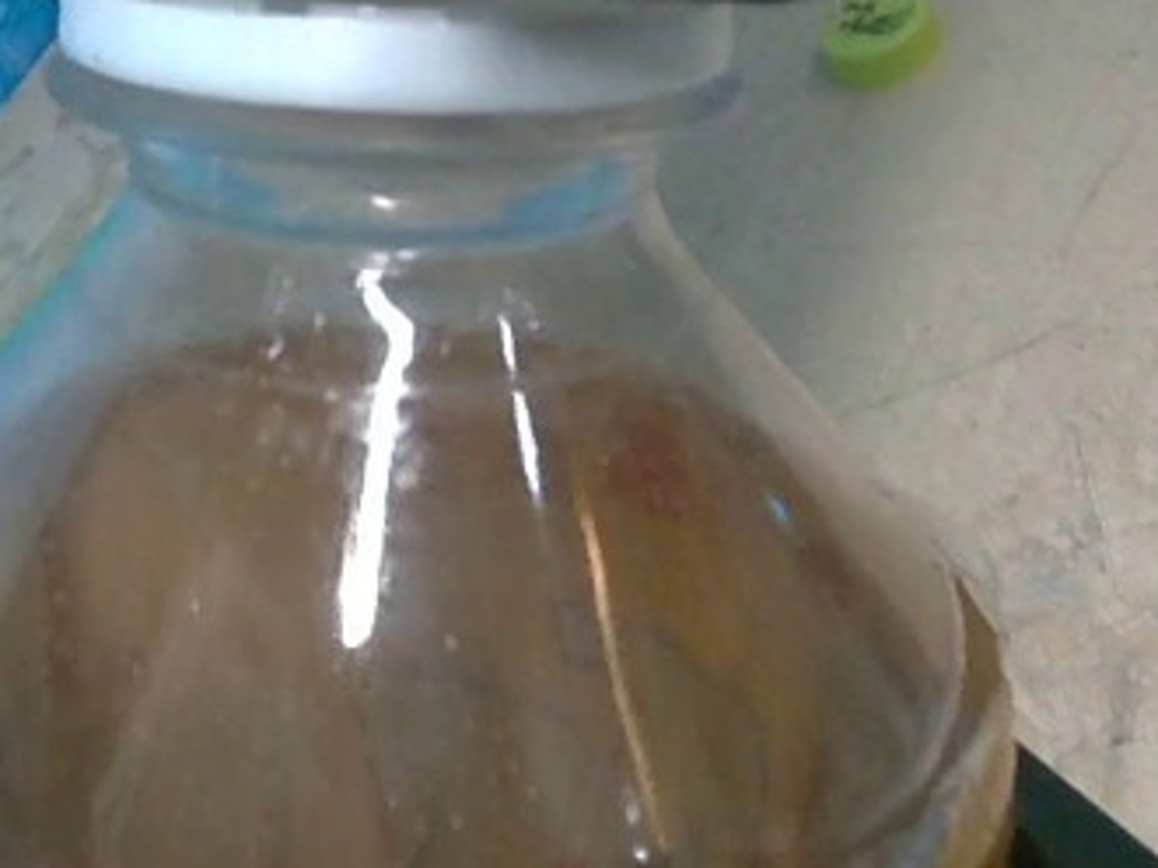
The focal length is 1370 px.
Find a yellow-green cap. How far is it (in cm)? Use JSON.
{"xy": [876, 33], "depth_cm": 35.6}
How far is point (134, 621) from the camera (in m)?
0.066
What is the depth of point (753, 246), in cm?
34.3
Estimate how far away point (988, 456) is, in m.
0.269
